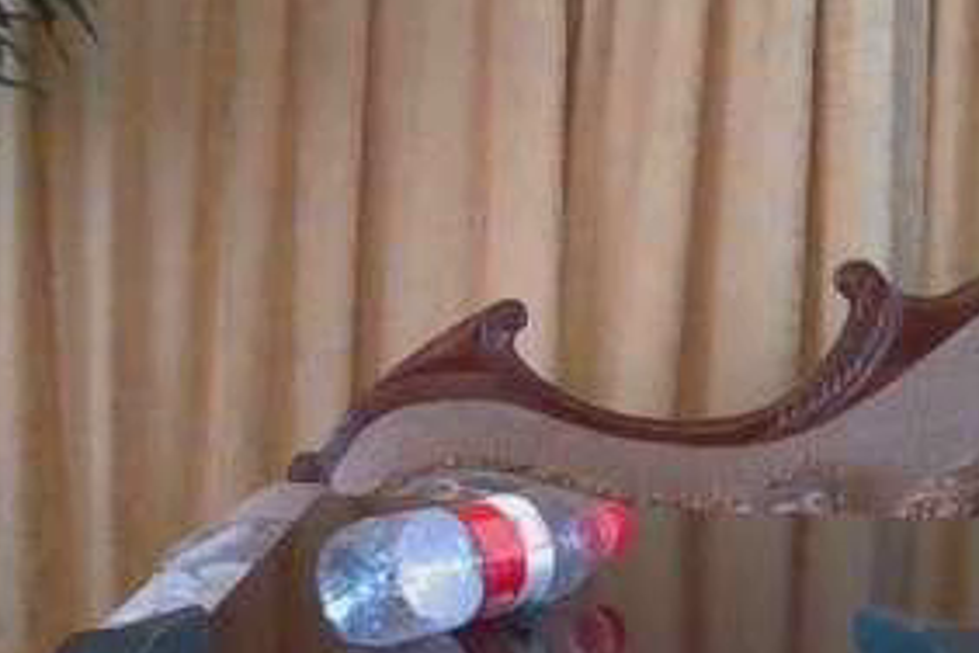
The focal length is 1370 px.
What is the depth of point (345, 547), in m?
0.663
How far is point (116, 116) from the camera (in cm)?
272.5
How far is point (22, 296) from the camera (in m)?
2.734
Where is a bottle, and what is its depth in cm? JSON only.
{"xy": [414, 574], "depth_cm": 67.1}
